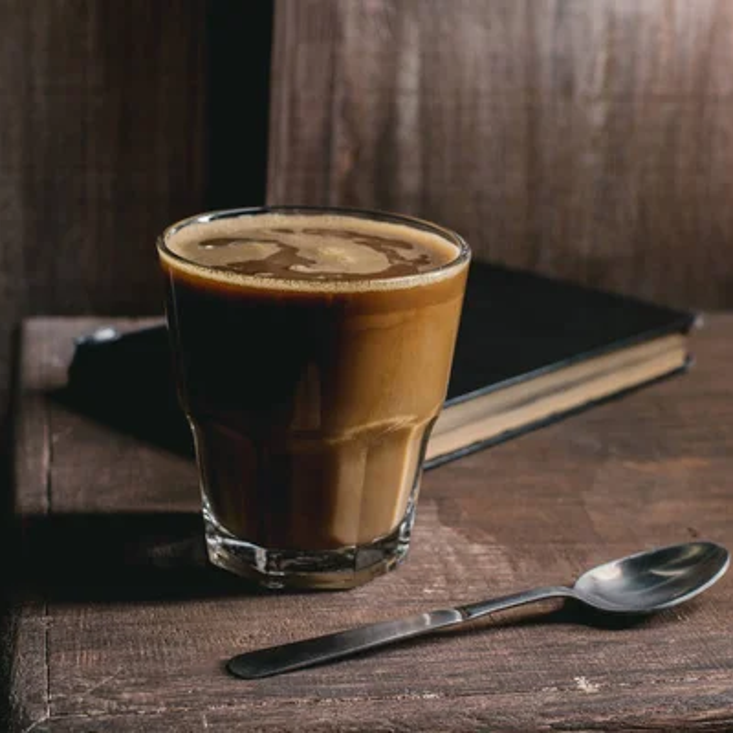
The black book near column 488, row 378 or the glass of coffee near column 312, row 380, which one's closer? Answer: glass of coffee
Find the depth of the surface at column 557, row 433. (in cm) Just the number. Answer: 66.6
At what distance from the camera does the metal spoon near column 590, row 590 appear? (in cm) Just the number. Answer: 54.3
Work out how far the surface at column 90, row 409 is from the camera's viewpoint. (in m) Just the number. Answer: 0.656
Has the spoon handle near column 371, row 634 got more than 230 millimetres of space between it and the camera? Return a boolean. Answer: True
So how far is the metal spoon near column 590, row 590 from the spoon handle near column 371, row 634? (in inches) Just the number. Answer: 2.6
